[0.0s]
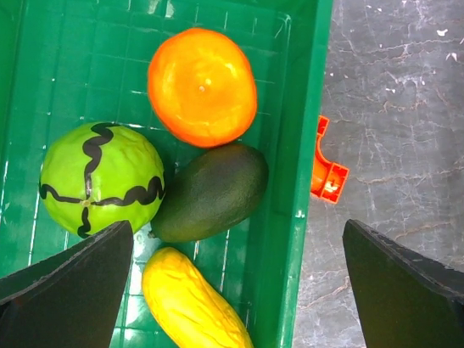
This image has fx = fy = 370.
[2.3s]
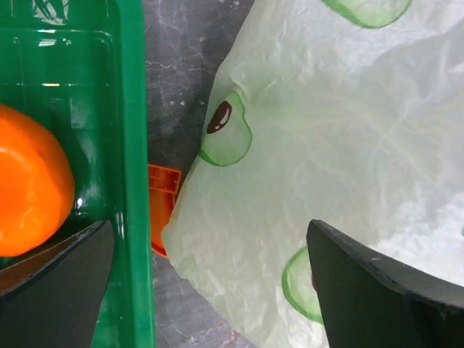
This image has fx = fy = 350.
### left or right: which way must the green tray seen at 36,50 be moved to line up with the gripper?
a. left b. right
b. right

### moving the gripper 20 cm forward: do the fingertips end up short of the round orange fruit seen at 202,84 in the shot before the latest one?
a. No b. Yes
a. No

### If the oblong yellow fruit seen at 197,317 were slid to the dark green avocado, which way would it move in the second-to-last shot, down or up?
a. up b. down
a. up

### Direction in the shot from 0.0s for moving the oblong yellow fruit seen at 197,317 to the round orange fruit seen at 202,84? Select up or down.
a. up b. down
a. up

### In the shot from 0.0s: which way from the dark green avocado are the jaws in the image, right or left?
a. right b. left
a. right

